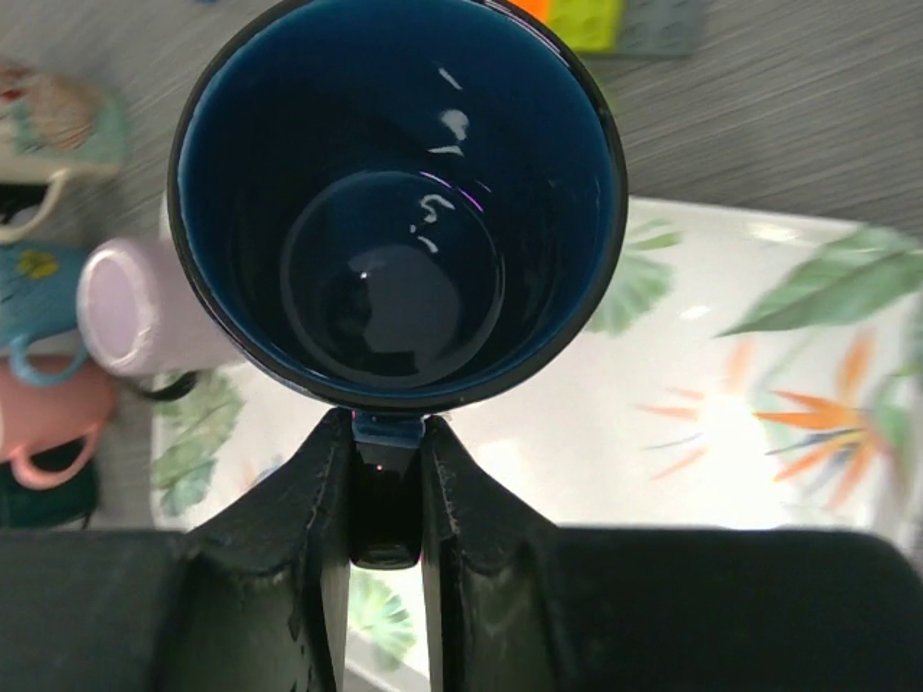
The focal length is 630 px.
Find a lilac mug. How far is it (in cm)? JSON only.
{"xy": [142, 312], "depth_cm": 35.4}
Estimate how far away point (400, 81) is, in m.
0.139
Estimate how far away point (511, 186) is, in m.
0.149
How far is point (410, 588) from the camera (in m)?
0.380
